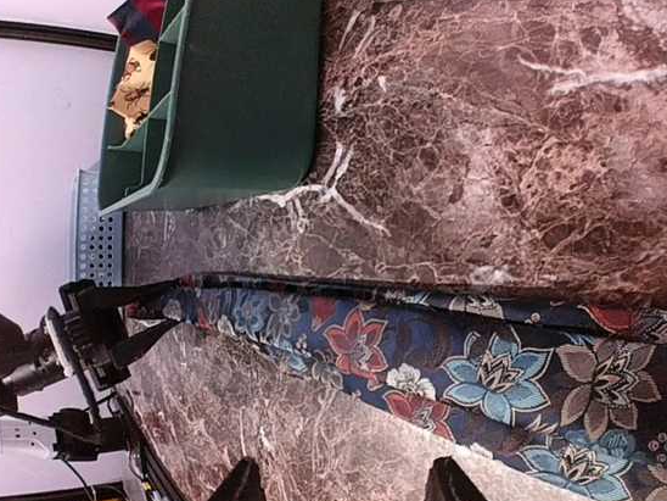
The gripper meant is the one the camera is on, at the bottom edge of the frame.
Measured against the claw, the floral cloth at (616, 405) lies right.
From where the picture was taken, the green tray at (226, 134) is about 174mm away.
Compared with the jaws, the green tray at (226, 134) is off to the left.
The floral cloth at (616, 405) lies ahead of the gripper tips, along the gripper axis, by 5mm.
